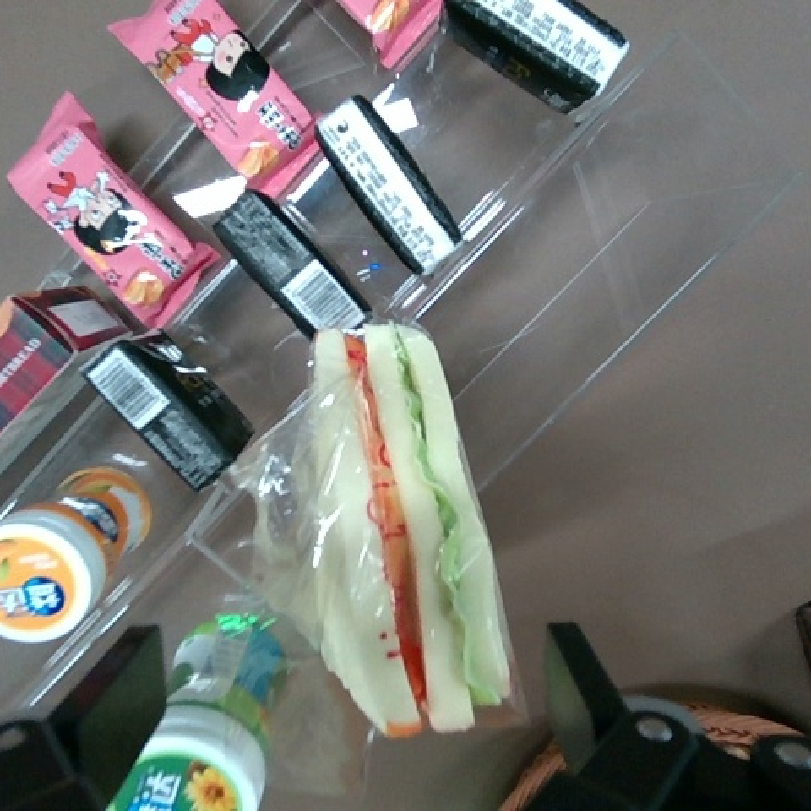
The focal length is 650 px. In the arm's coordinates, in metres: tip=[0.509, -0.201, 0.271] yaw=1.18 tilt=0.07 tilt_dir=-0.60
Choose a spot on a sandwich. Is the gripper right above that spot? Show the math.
Sandwich: pixel (406, 583)
Going straight down, the gripper lands at: (374, 537)
Gap right in the image ≈ 0.010 m
Gap up in the image ≈ -0.014 m
Image right, in the arm's axes = (cos(yaw), sin(yaw)) = (cos(1.18), sin(1.18)) = (0.381, 0.925)
Image up, in the arm's axes = (-sin(yaw), cos(yaw)) = (-0.925, 0.381)
Move = gap right × image right + gap up × image up = 0.010 × (0.381, 0.925) + (-0.014) × (-0.925, 0.381) = (0.017, 0.004) m
Target = tip + move = (0.509, -0.201) + (0.017, 0.004) = (0.526, -0.197) m
Length of the move = √(0.017² + 0.004²) = 0.017 m
Lined up (within 0.02 m)? 0.017 < 0.02, so yes
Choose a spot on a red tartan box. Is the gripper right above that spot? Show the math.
Red tartan box: pixel (34, 338)
Going straight down, the gripper lands at: (374, 537)
Gap right in the image ≈ -0.167 m
Gap up in the image ≈ 0.058 m
Image right, in the arm's axes = (cos(yaw), sin(yaw)) = (cos(1.18), sin(1.18)) = (0.381, 0.925)
Image up, in the arm's axes = (-sin(yaw), cos(yaw)) = (-0.925, 0.381)
Move = gap right × image right + gap up × image up = -0.167 × (0.381, 0.925) + 0.058 × (-0.925, 0.381) = (-0.117, -0.132) m
Target = tip + move = (0.509, -0.201) + (-0.117, -0.132) = (0.392, -0.333) m
Length of the move = √((-0.117)² + (-0.132)²) = 0.176 m
Lined up (within 0.02 m)? 0.176 ≥ 0.02, so no
